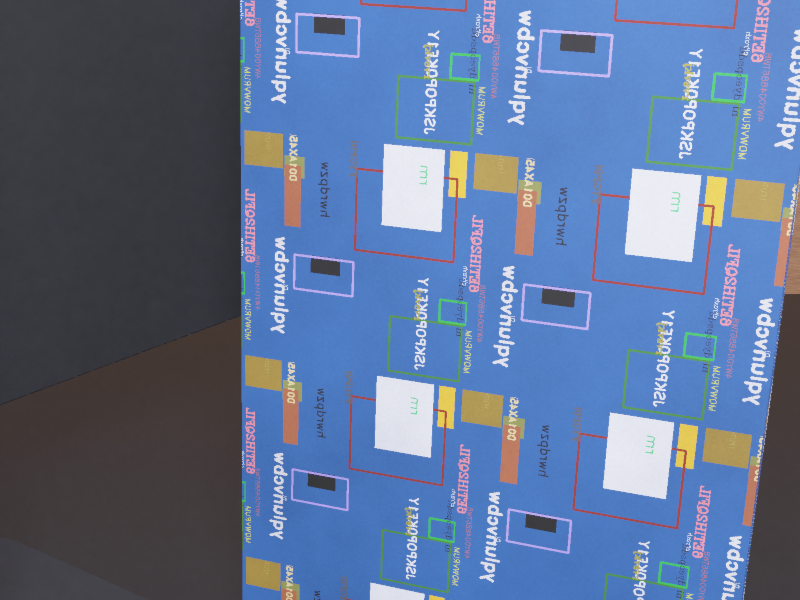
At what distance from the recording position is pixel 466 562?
1.480ft

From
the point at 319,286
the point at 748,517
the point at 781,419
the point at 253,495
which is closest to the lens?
the point at 748,517

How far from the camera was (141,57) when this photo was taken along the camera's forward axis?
500 mm

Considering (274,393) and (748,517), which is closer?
(748,517)

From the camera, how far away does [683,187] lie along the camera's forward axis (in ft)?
1.27

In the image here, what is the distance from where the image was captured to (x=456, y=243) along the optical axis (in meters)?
0.42

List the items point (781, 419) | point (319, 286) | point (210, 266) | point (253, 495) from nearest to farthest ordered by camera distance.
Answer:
point (319, 286) → point (253, 495) → point (210, 266) → point (781, 419)

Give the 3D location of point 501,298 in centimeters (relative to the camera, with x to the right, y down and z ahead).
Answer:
(3.4, -0.1, 41.8)

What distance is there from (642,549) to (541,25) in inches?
7.00

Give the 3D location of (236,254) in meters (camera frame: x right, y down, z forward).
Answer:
(-0.074, -0.021, 0.574)

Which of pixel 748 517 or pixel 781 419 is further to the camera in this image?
pixel 781 419

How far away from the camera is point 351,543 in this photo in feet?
1.52

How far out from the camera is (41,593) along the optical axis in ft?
1.77

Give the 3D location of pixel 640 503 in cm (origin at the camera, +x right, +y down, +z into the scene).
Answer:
(8.1, 6.8, 42.3)

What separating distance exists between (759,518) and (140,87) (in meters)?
0.38

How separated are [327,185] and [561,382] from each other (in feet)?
0.34

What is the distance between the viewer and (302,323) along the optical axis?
0.45 metres

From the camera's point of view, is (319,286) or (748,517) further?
(319,286)

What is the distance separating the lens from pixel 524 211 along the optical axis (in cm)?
40.7

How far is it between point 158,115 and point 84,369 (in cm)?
10.8

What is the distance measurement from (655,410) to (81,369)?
0.23m

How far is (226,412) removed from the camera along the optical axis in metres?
0.76

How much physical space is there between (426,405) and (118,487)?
27.8 centimetres
